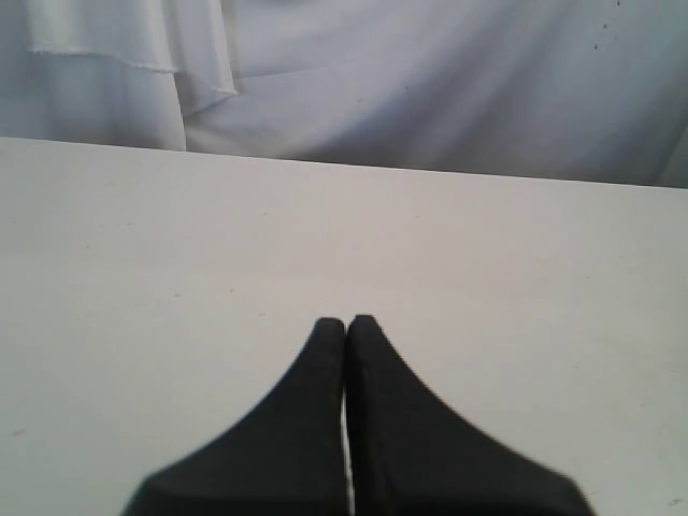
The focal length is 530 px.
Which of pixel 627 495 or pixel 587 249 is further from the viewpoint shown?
pixel 587 249

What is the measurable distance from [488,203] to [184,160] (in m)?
0.38

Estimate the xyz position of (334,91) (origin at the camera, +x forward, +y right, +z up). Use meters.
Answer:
(0.864, -0.012, 0.232)

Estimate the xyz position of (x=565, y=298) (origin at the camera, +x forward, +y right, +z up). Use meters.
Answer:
(0.473, 0.199, -0.057)

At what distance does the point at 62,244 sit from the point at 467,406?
38.3 centimetres

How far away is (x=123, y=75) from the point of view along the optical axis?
81.8 cm

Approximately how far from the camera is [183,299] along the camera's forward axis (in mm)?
436

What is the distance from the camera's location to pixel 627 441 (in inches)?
13.47

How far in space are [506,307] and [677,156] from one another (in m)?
0.64

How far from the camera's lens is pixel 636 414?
0.36 m

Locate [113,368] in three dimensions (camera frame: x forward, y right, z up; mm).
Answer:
(367, -157, -92)

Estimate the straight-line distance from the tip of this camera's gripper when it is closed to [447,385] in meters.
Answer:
0.27

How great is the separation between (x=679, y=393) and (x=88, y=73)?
858 millimetres

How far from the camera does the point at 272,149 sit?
0.92m

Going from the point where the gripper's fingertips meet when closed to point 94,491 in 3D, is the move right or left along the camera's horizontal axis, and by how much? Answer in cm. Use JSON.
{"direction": "left", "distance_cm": 13.6}

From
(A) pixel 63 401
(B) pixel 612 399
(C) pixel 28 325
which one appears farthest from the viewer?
(C) pixel 28 325

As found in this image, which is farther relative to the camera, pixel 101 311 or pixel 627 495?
pixel 101 311

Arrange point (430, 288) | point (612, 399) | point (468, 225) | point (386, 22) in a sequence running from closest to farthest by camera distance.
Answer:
1. point (612, 399)
2. point (430, 288)
3. point (468, 225)
4. point (386, 22)

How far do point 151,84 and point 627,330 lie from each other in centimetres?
71.7

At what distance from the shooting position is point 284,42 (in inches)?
33.11

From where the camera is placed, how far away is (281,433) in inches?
2.73

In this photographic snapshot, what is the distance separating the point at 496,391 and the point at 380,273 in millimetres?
155

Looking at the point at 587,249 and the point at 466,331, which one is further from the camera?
the point at 587,249

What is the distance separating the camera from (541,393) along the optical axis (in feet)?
1.22

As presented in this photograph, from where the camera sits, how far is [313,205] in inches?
23.42

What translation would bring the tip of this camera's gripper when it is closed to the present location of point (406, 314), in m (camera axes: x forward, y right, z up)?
(0.319, 0.052, -0.035)

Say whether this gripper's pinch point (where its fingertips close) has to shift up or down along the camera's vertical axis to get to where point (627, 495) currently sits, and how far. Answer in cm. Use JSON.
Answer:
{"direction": "down", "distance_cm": 11.9}
